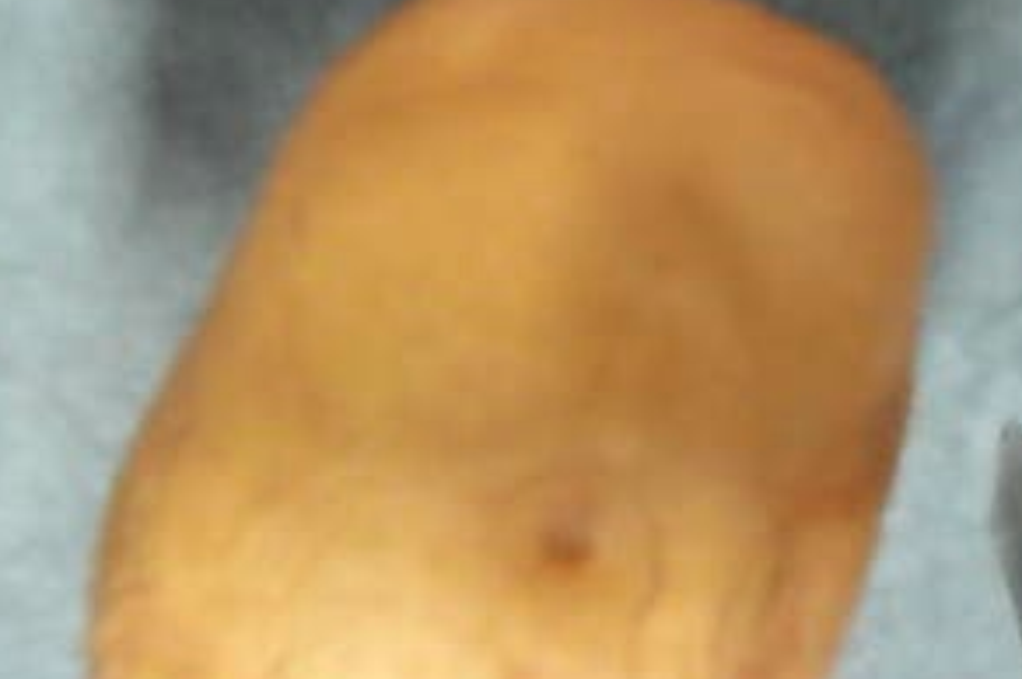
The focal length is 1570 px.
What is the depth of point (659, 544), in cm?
10.0
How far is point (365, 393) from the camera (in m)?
0.10
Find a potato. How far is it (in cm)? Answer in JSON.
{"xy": [495, 526], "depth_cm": 9.9}
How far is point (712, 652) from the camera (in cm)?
10.1
